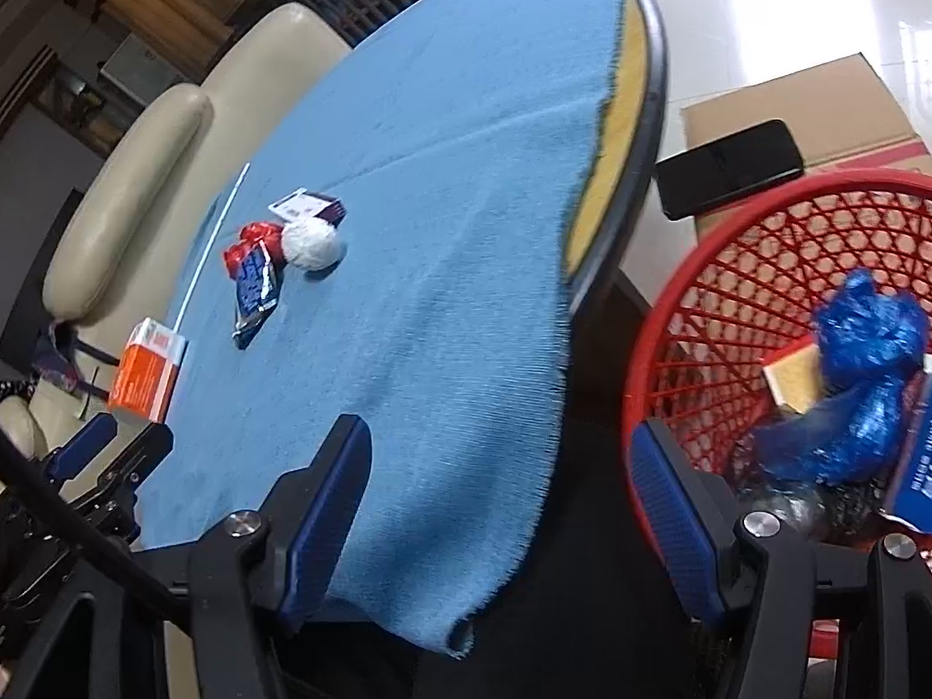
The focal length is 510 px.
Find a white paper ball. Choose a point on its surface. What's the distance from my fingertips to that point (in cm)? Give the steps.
Where the fingertips would meet: pixel (498, 427), depth: about 12.9 cm
White paper ball: pixel (310, 241), depth: about 39.1 cm
Ahead = object depth - fingertip depth = 39.1 - 12.9 = 26.2 cm
Right of the fingertips: about -15.0 cm
Down from the fingertips: about -7.5 cm
Distance = sqrt(ahead^2 + right^2 + down^2) = sqrt(26.2^2 + (-15.0)^2 + (-7.5)^2) = 31.1 cm
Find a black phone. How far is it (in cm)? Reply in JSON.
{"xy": [754, 159], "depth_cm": 40.8}
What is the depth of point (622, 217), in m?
0.250
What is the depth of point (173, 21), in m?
3.136
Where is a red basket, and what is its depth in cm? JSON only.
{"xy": [744, 293], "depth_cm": 27.8}
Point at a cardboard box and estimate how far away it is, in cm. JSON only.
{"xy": [845, 122], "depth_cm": 36.4}
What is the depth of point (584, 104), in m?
0.308
